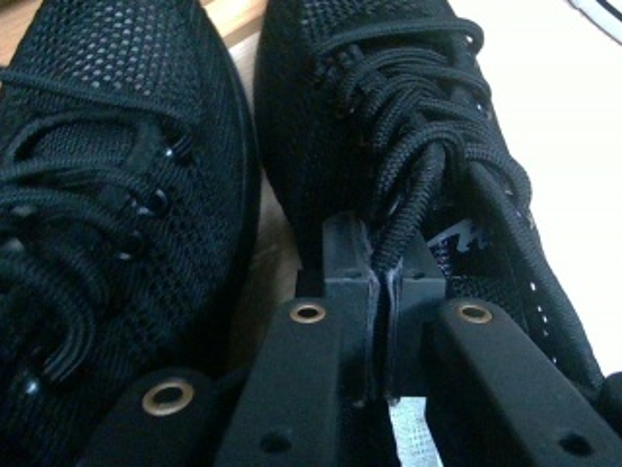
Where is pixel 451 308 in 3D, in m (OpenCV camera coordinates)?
(0.025, 0.013, 0.074)

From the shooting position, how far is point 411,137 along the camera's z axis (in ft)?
0.30

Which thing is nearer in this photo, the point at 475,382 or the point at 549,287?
the point at 475,382

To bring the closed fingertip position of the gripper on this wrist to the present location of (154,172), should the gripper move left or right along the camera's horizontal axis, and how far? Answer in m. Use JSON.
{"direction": "left", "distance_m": 0.058}

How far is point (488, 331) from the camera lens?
0.224ft

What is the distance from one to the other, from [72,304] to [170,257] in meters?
0.03

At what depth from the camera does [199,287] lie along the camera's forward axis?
11.4 centimetres

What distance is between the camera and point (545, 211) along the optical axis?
0.20 metres

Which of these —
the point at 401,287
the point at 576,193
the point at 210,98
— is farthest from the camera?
the point at 576,193

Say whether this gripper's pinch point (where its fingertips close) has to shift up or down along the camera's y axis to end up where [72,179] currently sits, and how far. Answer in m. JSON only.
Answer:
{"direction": "up", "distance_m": 0.020}

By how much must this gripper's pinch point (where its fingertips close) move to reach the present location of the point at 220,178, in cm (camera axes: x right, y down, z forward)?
(-4.5, -2.5, 3.2)

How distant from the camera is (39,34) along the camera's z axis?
13.8cm

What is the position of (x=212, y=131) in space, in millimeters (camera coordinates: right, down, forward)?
(-33, -35, 144)

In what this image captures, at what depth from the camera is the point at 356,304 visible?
82mm

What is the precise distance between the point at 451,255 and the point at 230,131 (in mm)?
92

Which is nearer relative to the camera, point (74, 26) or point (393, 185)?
point (393, 185)

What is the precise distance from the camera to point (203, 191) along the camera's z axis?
5.30 inches

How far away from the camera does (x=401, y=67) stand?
0.11m

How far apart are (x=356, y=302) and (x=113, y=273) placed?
0.06 m

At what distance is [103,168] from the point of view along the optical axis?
11.3 cm

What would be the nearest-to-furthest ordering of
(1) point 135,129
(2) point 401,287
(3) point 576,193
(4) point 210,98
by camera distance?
(2) point 401,287
(1) point 135,129
(4) point 210,98
(3) point 576,193

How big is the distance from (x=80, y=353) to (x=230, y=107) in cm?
10.3

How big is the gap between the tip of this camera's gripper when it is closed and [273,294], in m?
0.08

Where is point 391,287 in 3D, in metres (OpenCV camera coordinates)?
(0.016, 0.011, 0.083)

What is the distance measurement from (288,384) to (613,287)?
19.4 cm
